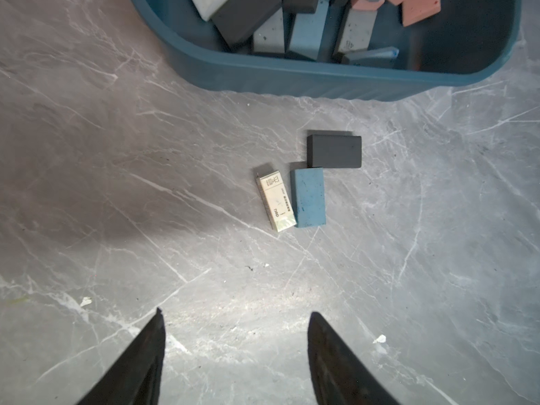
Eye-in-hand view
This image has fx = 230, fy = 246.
To decrease the gap between the black eraser at pixel <334, 151> and the dark grey eraser at pixel <249, 8> by moving only the black eraser at pixel <334, 151>, do I sweep it right or left in the image? left
Suppose the photo is turned upside down. Does the dark grey eraser at pixel <249, 8> end up nearer the bottom than the black eraser at pixel <334, 151>? yes
Suppose the blue eraser at pixel <309, 204> stays put and the white eraser at pixel <208, 8> is blown away from it. Would the white eraser at pixel <208, 8> drift to the right in the photo? no
To widen the gap between the dark grey eraser at pixel <249, 8> and the black eraser at pixel <334, 151> by moving only the black eraser at pixel <334, 151>, should it be shoved left or right in the image? right
